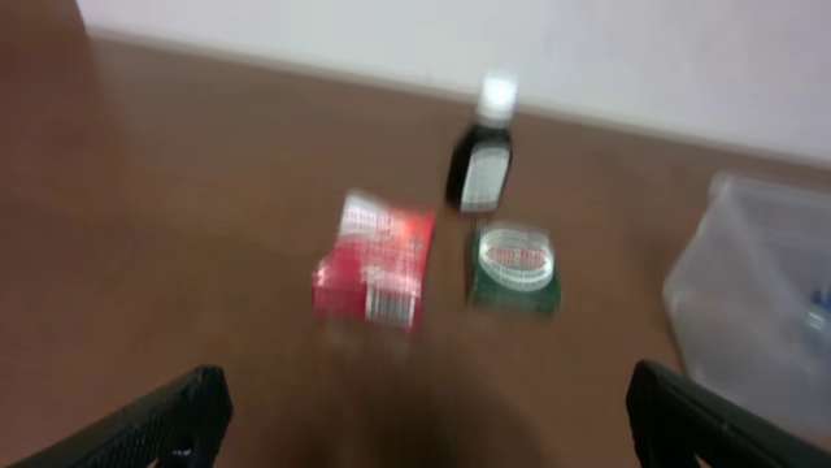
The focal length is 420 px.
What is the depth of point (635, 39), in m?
0.51
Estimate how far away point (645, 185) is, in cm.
46.3
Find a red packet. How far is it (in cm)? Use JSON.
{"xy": [368, 280], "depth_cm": 26.0}
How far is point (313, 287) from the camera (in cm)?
26.7
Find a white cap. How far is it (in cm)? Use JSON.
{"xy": [497, 98], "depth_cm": 31.5}
